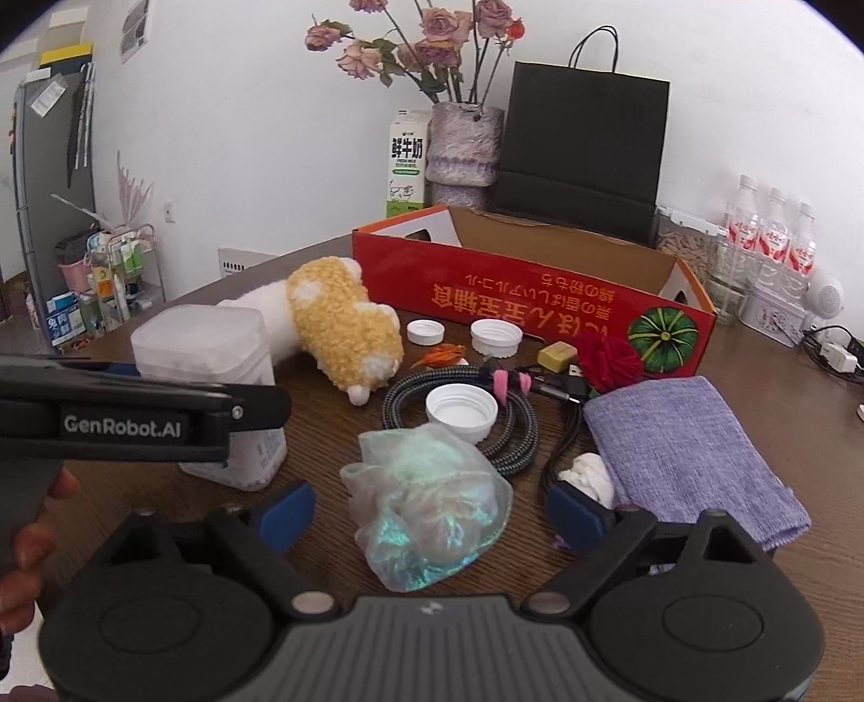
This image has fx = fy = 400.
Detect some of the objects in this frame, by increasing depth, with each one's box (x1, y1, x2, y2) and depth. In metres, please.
- iridescent plastic bag: [341, 423, 512, 592], 0.133 m
- white plastic lid: [131, 305, 269, 383], 0.147 m
- purple cloth: [585, 377, 811, 551], 0.179 m
- white plastic lid: [426, 383, 498, 443], 0.223 m
- black braided hose: [382, 366, 539, 477], 0.237 m
- plush toy: [220, 257, 404, 406], 0.245 m
- red rose: [575, 330, 644, 394], 0.253 m
- red cardboard box: [353, 207, 716, 377], 0.301 m
- white plastic lid: [471, 319, 523, 358], 0.307 m
- white plastic lid: [407, 320, 445, 346], 0.312 m
- clear plastic bottle: [728, 175, 759, 250], 0.454 m
- black paper bag: [494, 27, 670, 244], 0.497 m
- flower vase: [426, 103, 504, 209], 0.577 m
- milk carton: [387, 110, 432, 218], 0.633 m

